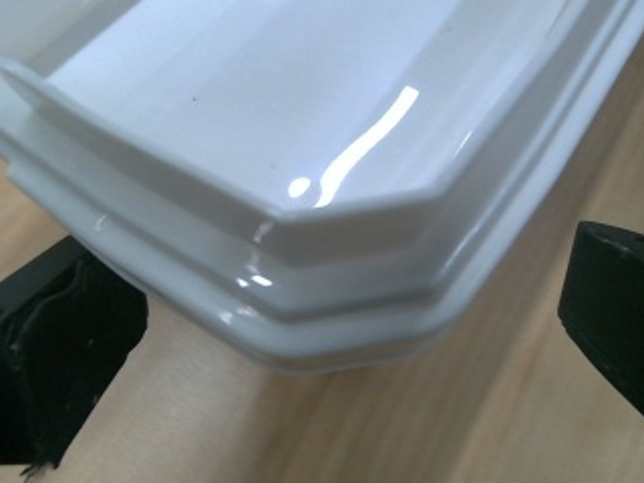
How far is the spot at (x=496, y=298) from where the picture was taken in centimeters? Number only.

17.9

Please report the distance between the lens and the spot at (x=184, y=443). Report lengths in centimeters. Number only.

16.0

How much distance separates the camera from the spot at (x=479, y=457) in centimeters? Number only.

15.9

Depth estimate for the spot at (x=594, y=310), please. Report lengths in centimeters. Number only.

8.0

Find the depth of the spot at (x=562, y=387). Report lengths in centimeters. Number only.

16.7

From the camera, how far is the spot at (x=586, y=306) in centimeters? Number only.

8.2

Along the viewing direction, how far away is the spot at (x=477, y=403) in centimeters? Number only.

16.5

